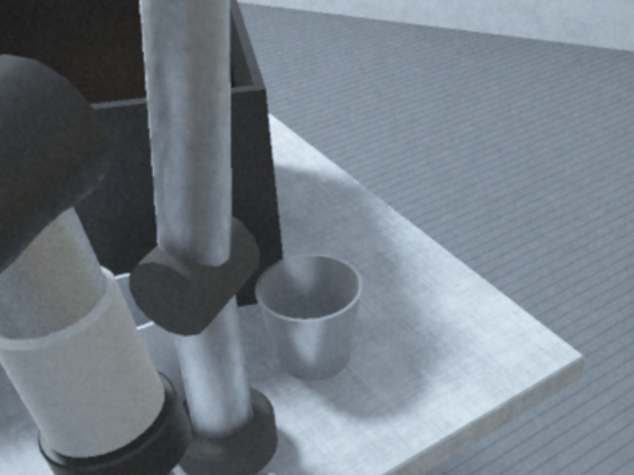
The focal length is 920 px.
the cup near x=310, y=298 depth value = 82 centimetres
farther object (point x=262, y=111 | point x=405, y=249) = point x=405, y=249
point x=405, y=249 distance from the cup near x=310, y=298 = 15 centimetres
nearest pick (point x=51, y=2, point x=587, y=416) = point x=51, y=2
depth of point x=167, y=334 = 71 centimetres
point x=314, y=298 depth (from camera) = 82 centimetres
